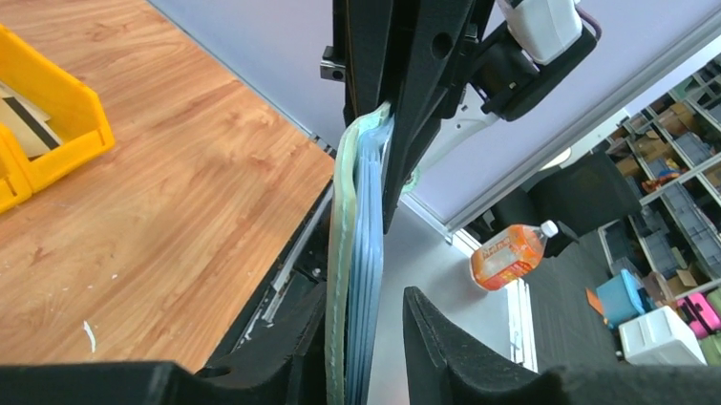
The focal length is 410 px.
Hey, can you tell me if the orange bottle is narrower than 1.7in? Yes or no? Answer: No.
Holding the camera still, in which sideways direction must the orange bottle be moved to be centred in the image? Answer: left
